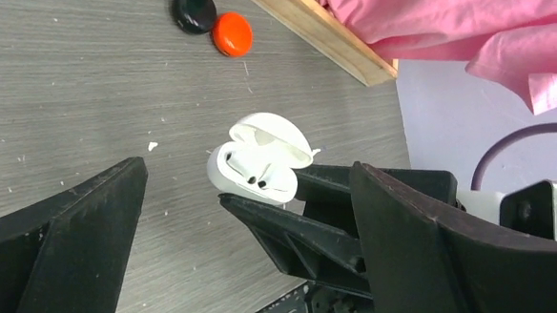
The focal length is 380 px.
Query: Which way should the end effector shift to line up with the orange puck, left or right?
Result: Left.
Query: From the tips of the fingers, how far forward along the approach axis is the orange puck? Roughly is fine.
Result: 251 millimetres.
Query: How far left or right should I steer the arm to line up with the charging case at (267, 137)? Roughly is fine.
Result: Right by 10 millimetres.
